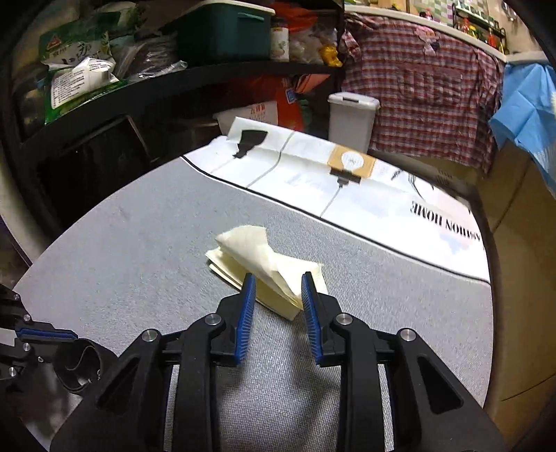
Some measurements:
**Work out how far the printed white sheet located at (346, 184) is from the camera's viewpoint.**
approximately 24.5 cm

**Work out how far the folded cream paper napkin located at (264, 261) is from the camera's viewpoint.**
approximately 12.4 cm

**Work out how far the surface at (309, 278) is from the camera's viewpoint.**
approximately 11.2 cm

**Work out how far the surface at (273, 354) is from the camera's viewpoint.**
approximately 11.9 cm

